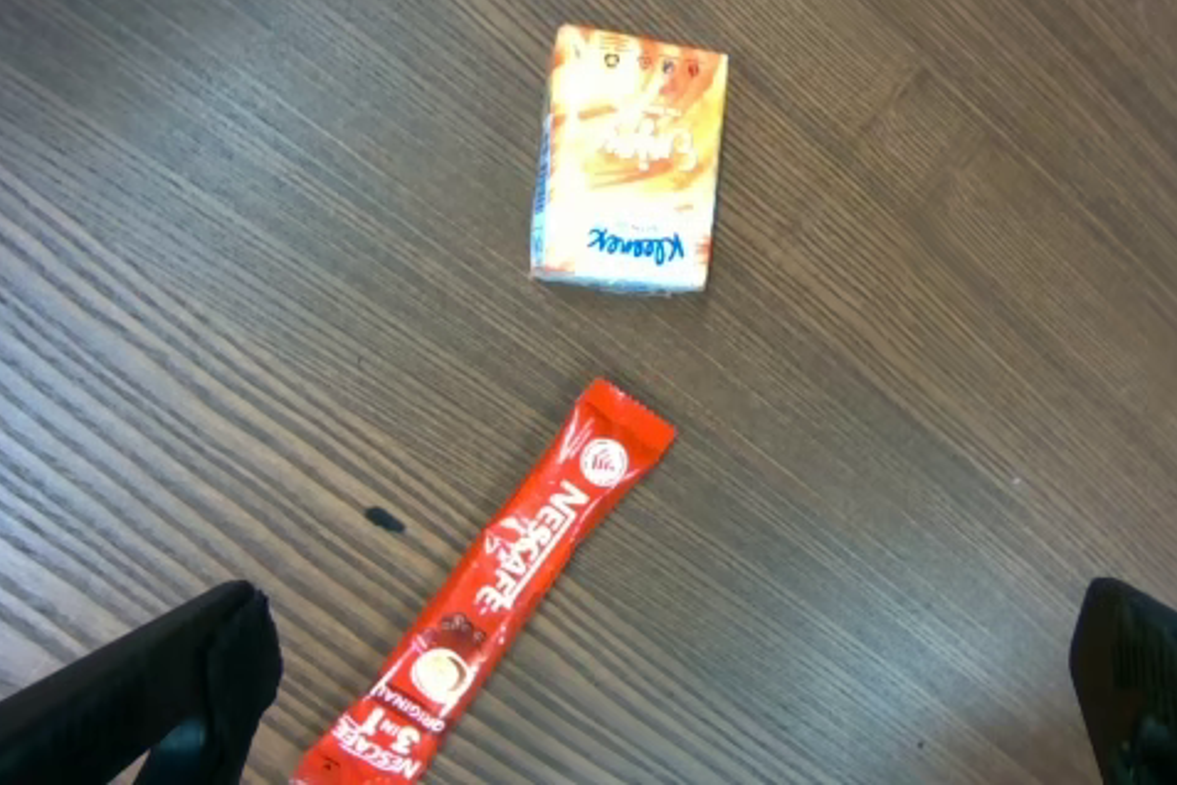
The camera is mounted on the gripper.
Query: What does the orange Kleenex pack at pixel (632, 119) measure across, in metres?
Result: ~0.053 metres.
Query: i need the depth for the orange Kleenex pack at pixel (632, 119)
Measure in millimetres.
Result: ~239 millimetres.
